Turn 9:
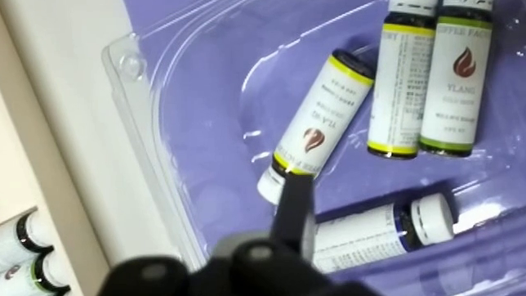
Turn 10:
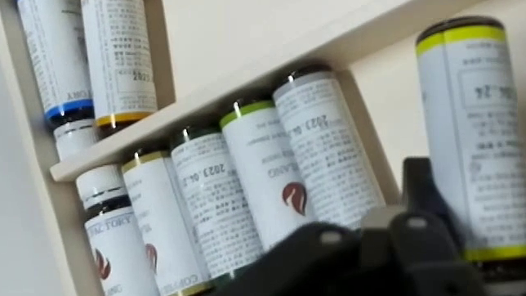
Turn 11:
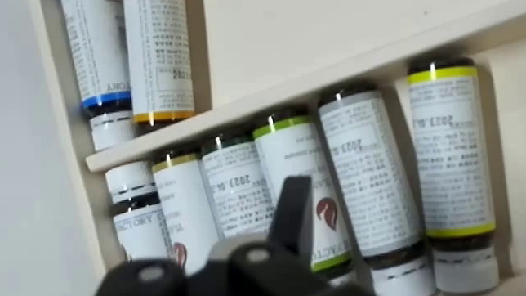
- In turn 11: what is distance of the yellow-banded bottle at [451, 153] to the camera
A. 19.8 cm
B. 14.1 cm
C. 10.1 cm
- A. 19.8 cm
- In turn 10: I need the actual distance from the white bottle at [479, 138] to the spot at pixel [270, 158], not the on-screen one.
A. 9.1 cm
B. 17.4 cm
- A. 9.1 cm
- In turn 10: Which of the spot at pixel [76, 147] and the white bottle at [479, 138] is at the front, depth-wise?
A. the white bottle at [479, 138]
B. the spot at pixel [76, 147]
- A. the white bottle at [479, 138]
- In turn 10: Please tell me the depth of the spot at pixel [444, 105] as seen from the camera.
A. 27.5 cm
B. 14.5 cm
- B. 14.5 cm
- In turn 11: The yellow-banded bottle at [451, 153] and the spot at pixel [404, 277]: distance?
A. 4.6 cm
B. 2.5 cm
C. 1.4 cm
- A. 4.6 cm
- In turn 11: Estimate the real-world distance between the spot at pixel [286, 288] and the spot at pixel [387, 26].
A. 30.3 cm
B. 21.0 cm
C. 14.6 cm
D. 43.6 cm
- C. 14.6 cm
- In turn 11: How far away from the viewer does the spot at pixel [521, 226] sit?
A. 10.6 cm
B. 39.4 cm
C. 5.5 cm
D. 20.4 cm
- D. 20.4 cm
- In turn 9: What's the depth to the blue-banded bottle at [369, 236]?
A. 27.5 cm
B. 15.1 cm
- A. 27.5 cm
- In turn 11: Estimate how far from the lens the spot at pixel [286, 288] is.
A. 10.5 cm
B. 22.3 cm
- A. 10.5 cm
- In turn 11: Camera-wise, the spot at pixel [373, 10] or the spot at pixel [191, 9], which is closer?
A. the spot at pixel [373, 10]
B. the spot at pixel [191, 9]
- A. the spot at pixel [373, 10]
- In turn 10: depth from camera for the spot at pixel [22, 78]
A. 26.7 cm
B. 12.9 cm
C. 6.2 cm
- A. 26.7 cm
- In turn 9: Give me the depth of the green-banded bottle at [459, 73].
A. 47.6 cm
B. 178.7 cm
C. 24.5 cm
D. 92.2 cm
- C. 24.5 cm
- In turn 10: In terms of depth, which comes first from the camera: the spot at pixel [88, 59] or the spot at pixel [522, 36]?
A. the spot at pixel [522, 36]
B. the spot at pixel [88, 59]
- A. the spot at pixel [522, 36]
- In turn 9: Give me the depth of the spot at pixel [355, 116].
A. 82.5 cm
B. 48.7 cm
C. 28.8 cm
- C. 28.8 cm
